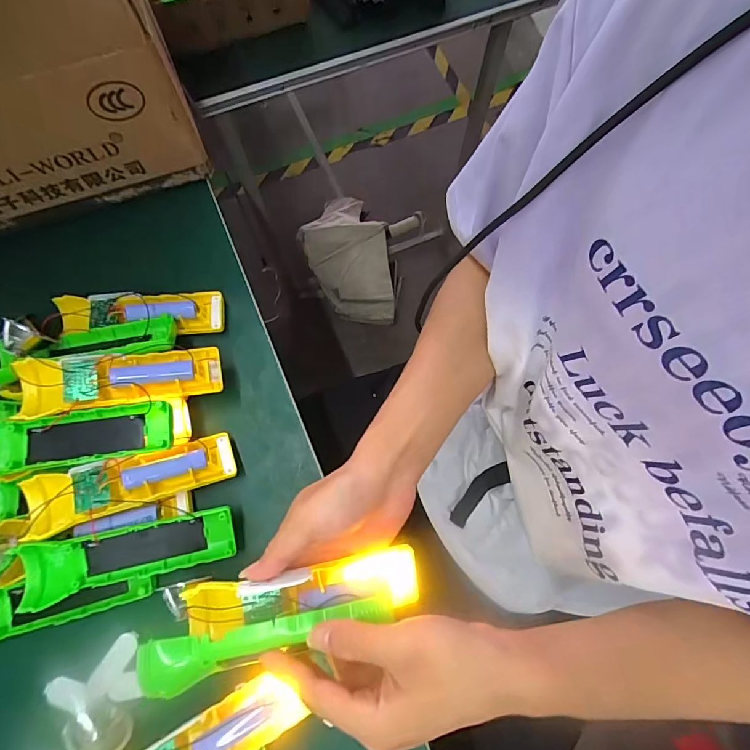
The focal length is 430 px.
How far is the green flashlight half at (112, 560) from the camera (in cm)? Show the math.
Edges: (23, 580), (236, 540)
Physical size: about 17.6 cm
Size in the image = sqrt((236 - 23)^2 + (580 - 540)^2) = 217 px
Depth = focal length * physical size / size in the image = 430 * 17.6 / 217 = 34.9 cm
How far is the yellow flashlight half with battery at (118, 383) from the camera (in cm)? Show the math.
Edges: (20, 390), (222, 372)
Physical size: about 17.4 cm
Size in the image = sqrt((222 - 20)^2 + (390 - 372)^2) = 203 px
Depth = focal length * physical size / size in the image = 430 * 17.4 / 203 = 36.9 cm
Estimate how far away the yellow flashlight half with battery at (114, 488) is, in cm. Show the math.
Edges: (27, 510), (235, 458)
Physical size: about 17.9 cm
Size in the image = sqrt((235 - 27)^2 + (510 - 458)^2) = 214 px
Depth = focal length * physical size / size in the image = 430 * 17.9 / 214 = 36.0 cm
